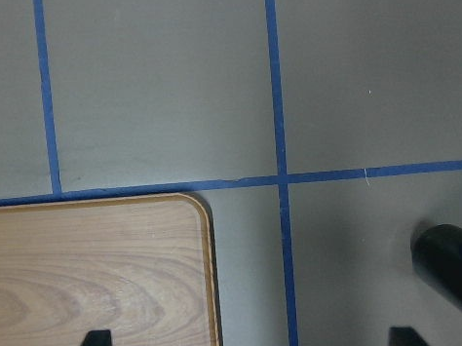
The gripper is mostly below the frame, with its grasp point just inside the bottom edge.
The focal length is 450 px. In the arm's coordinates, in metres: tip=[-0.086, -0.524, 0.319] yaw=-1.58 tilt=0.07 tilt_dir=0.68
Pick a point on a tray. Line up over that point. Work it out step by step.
Tray: at (28, 277)
Going straight down, the gripper lands at: (237, 214)
Gap right in the image ~ -0.228 m
Gap up in the image ~ -0.069 m
Image right, in the arm's axes = (cos(yaw), sin(yaw)) = (cos(-1.58), sin(-1.58)) = (-0.009, -1.000)
Image up, in the arm's axes = (-sin(yaw), cos(yaw)) = (1.000, -0.009)
Move = gap right * image right + gap up * image up = -0.228 * (-0.009, -1.000) + (-0.069) * (1.000, -0.009) = (-0.067, 0.229) m
New position = tip + move = (-0.086, -0.524) + (-0.067, 0.229) = (-0.153, -0.295) m
Distance to move = sqrt((-0.067)**2 + 0.229**2) = 0.239 m
Already lined up (within 0.02 m)? 0.239 >= 0.02, so no
